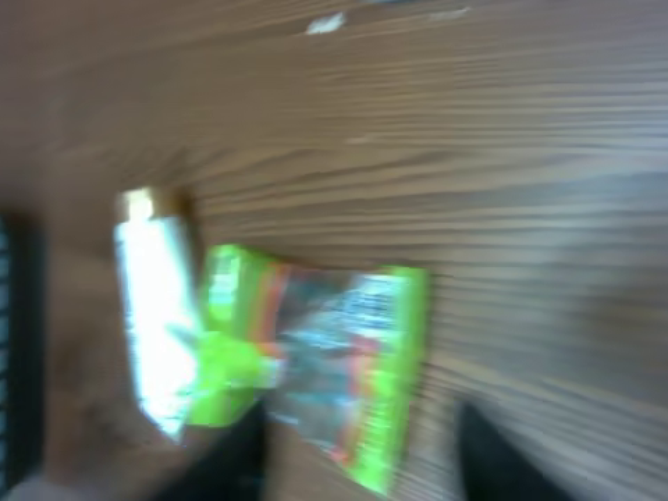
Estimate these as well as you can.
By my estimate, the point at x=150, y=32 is 425mm from the camera.
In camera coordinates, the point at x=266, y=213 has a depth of 352mm.
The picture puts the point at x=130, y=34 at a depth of 444mm.
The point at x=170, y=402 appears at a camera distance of 363mm.
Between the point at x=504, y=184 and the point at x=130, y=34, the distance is 392mm.
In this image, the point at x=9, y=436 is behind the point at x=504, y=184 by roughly 299mm.
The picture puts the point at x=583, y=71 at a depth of 222mm.
